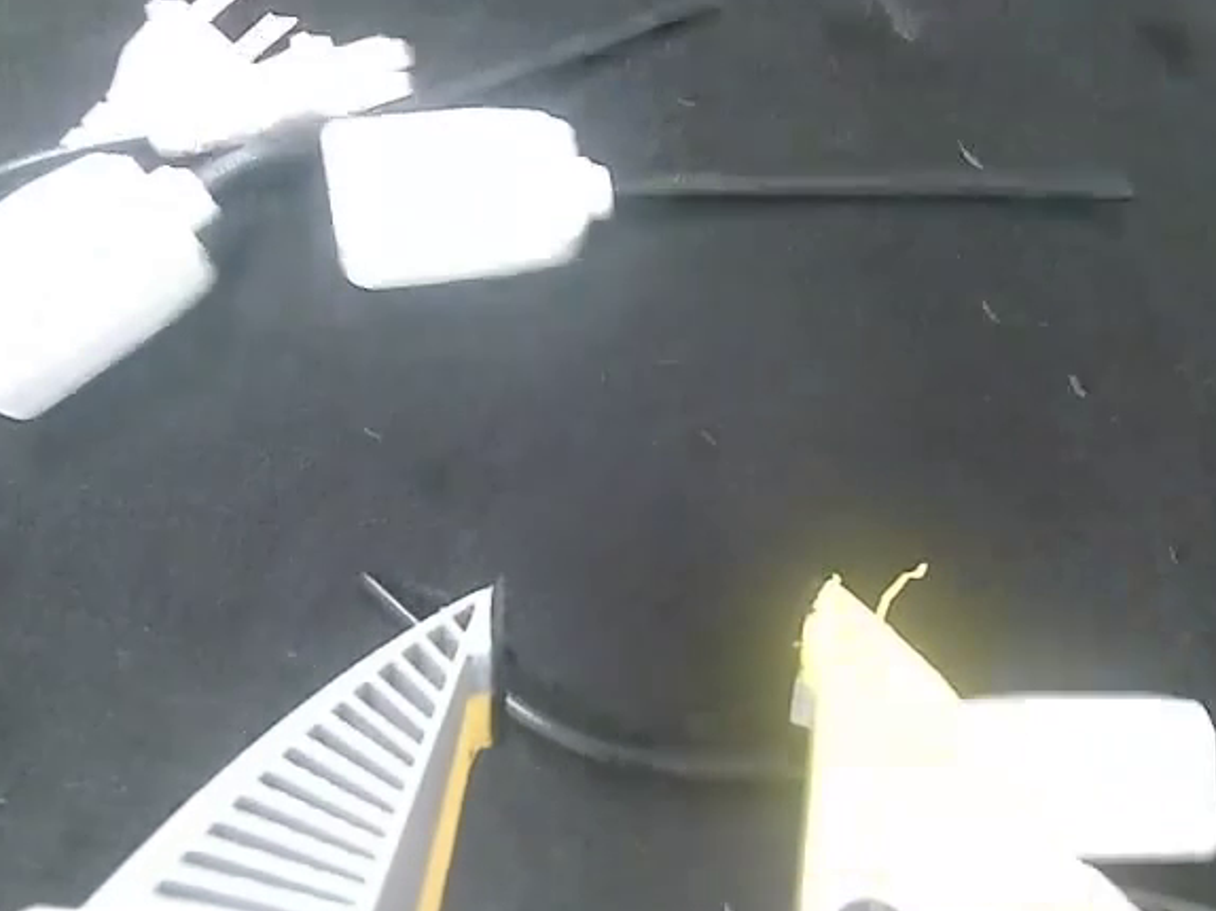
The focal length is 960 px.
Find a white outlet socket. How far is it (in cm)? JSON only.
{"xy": [460, 193], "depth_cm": 20.3}
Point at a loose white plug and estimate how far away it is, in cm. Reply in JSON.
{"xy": [240, 75], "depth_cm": 20.7}
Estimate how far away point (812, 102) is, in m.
0.241
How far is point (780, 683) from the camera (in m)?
0.209
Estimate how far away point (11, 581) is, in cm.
19.4
